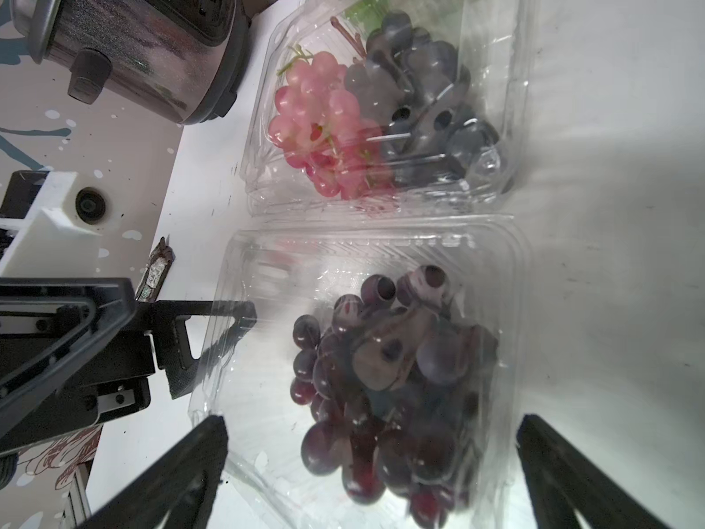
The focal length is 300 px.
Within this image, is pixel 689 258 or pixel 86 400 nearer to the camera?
pixel 689 258

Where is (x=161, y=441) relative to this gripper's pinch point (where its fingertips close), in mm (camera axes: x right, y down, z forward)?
(-229, 143, 270)

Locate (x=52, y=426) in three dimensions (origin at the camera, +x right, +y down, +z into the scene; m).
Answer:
(-0.140, 0.070, 0.149)

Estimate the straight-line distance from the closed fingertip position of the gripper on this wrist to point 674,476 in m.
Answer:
0.11

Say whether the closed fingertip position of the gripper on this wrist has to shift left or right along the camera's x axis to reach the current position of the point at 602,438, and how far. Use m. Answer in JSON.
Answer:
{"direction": "right", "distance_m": 0.093}

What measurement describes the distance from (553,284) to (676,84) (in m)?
0.09

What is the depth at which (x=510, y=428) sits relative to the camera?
13.4 cm

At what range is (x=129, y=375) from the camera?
20.4cm

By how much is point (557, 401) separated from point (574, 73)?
0.486 ft

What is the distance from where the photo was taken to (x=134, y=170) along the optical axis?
0.56 metres

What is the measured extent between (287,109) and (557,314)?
18.2 cm

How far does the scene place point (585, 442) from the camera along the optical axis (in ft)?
0.38

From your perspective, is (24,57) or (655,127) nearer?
(655,127)

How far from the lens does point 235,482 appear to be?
26.0cm

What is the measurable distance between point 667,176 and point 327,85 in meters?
0.17

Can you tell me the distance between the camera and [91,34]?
1.026 ft

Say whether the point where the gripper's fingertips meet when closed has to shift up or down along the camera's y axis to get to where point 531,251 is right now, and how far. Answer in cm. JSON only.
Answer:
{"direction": "up", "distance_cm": 5.6}

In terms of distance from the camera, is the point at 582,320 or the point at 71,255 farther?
the point at 71,255

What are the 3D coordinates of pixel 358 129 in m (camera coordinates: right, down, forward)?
(0.004, -0.069, 0.161)

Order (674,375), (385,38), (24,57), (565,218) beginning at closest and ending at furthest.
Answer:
(674,375), (565,218), (385,38), (24,57)

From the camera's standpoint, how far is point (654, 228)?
112 mm

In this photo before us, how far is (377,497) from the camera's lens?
11.1cm

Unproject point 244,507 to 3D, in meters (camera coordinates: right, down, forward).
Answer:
(-0.086, 0.183, 0.248)

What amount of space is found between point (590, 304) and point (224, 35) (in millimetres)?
440

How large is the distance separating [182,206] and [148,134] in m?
0.20

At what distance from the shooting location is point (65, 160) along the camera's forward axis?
0.50 m

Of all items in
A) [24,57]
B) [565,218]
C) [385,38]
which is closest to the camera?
[565,218]
